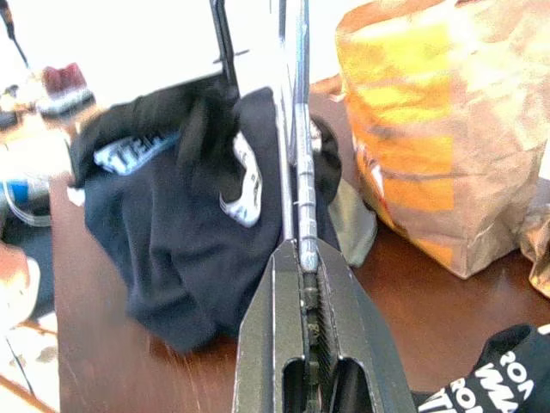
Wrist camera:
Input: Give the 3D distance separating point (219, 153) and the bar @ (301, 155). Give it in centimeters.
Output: approx. 26.9 centimetres
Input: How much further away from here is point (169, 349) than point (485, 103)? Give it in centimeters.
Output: approx. 6.0 centimetres
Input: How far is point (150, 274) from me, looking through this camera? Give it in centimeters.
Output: approx. 33.6 centimetres
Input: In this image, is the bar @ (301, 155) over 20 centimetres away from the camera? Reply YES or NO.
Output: NO
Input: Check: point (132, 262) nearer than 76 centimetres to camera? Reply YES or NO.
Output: YES
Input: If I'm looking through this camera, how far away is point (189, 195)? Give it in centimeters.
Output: approx. 34.5 centimetres
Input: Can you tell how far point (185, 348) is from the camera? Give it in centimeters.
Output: approx. 33.7 centimetres
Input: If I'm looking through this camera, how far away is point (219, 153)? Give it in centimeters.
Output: approx. 36.4 centimetres
